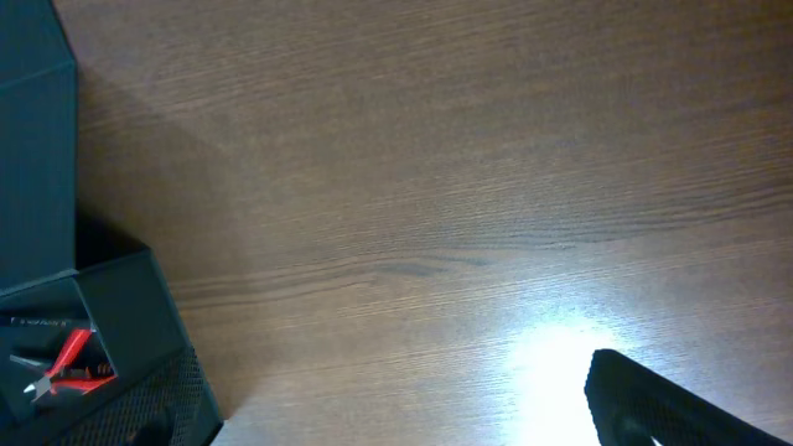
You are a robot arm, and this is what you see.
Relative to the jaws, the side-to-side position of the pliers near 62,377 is 0.30 m left.
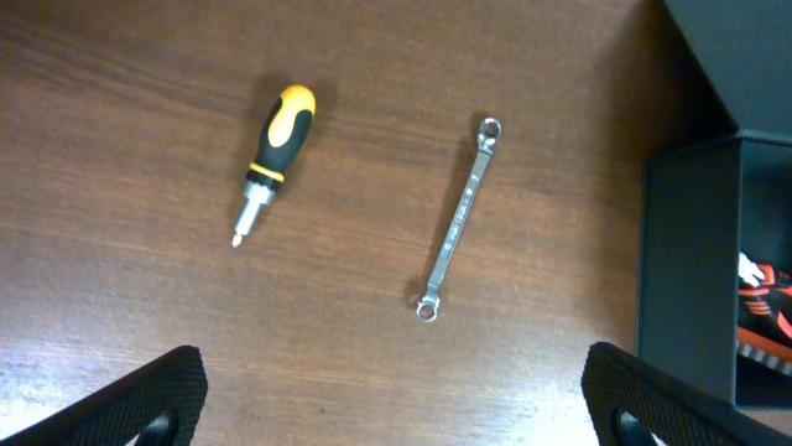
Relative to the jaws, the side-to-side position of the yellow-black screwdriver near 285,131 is 0.07 m left.
